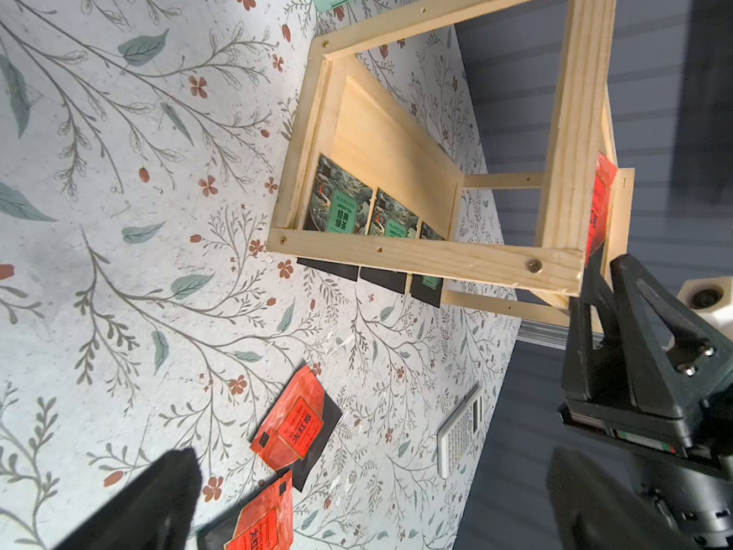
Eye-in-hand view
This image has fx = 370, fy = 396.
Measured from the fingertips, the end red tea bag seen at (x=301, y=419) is 27.8 cm away.
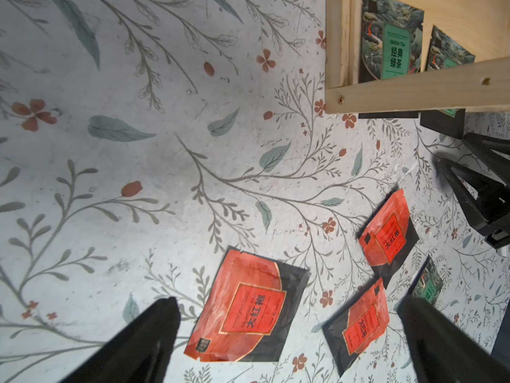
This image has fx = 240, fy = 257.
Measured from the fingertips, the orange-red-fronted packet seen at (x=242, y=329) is 12.5 cm away.
